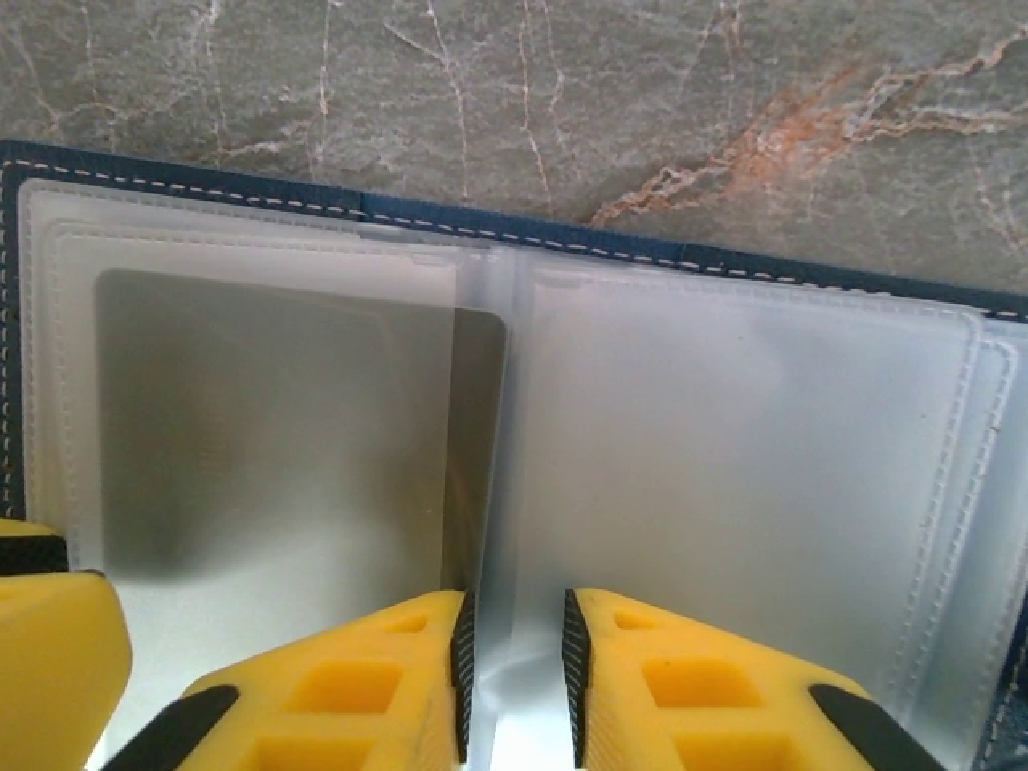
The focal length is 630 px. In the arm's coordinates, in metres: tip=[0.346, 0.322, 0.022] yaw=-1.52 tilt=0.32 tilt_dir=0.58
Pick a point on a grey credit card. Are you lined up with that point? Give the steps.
Grey credit card: pixel (273, 434)
Going straight down, the gripper lands at: (523, 616)
Offset right in the image ≈ -0.035 m
Offset up in the image ≈ 0.028 m
Image right, in the arm's axes = (cos(yaw), sin(yaw)) = (cos(-1.52), sin(-1.52)) = (0.051, -0.999)
Image up, in the arm's axes = (-sin(yaw), cos(yaw)) = (0.999, 0.051)
Move = offset right · image right + offset up · image up = -0.035 · (0.051, -0.999) + 0.028 · (0.999, 0.051) = (0.026, 0.036) m
Target = tip + move = (0.346, 0.322) + (0.026, 0.036) = (0.372, 0.358) m
Distance to move = √(0.026² + 0.036²) = 0.044 m
Lined up (within 0.02 m)? 0.044 ≥ 0.02, so no
